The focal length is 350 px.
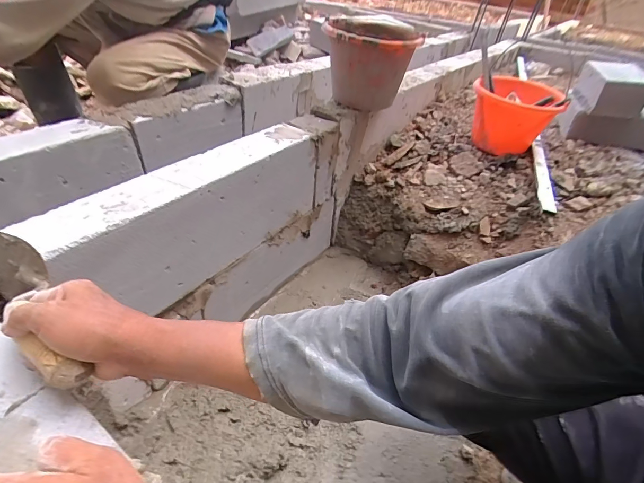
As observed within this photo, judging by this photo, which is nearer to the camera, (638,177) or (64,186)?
(64,186)

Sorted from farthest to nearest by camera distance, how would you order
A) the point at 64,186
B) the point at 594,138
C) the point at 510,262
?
the point at 594,138 → the point at 64,186 → the point at 510,262

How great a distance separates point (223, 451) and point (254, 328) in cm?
46.1

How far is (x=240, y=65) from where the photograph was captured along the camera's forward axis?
55.60 inches

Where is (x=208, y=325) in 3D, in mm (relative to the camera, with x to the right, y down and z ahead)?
(-98, 73, 305)

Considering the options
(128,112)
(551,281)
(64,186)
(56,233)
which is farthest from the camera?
(128,112)

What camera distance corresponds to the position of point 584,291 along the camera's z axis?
0.196 meters

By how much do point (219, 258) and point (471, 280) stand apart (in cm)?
51.0

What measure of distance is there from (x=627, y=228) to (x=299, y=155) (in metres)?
0.616

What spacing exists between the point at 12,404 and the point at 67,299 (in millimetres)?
108

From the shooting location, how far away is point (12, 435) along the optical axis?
0.280m

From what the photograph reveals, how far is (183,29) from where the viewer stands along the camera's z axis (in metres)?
0.936

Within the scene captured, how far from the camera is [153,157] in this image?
31.54 inches

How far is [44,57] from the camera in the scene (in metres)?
1.027

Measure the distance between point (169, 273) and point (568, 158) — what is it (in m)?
1.009

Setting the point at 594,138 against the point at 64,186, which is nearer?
the point at 64,186

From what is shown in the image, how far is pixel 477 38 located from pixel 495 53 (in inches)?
17.00

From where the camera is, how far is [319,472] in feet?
2.025

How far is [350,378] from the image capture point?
0.265 m

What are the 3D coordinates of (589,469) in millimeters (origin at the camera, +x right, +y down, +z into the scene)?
(294, 251, 380)

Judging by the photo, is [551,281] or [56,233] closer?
[551,281]

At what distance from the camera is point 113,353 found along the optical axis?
0.278m

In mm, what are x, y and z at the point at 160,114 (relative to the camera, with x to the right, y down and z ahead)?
(-353, -278, 786)
